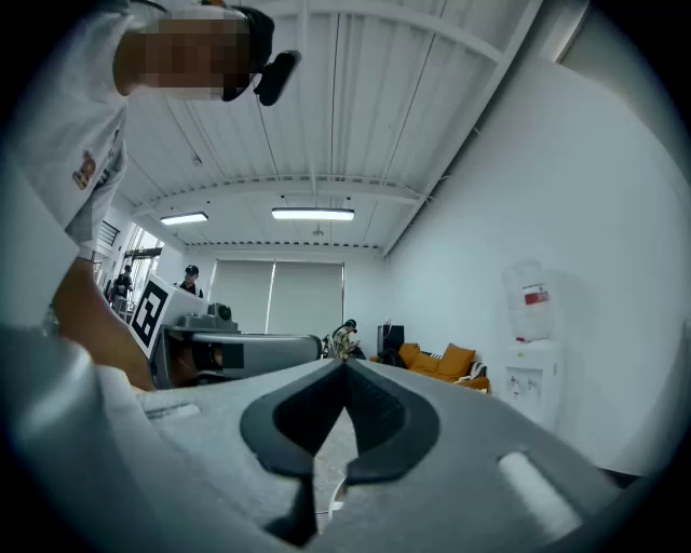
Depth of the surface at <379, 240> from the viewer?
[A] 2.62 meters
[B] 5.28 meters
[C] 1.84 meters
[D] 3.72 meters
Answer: D
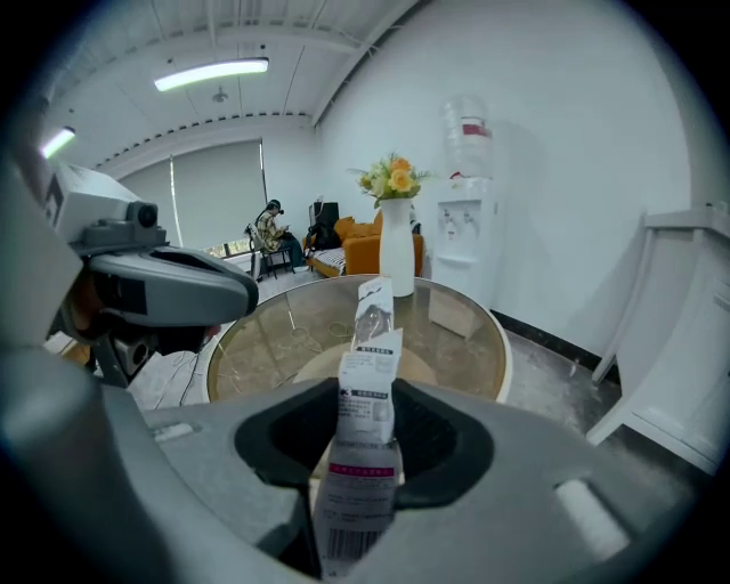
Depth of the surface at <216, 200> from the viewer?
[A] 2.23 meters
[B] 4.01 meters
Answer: A
